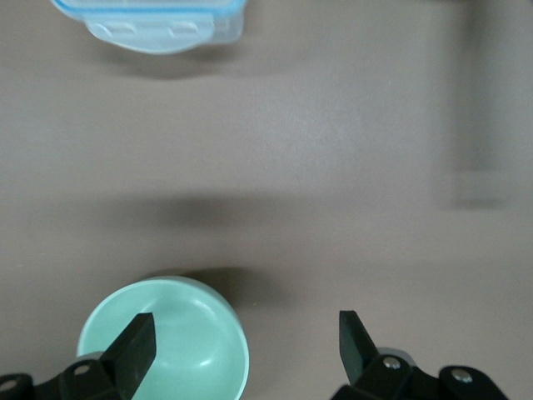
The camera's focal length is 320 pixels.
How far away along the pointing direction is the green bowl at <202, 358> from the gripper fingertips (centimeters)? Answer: 12.2 cm
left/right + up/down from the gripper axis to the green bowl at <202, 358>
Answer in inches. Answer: Left: 1.9 in, down: 4.0 in
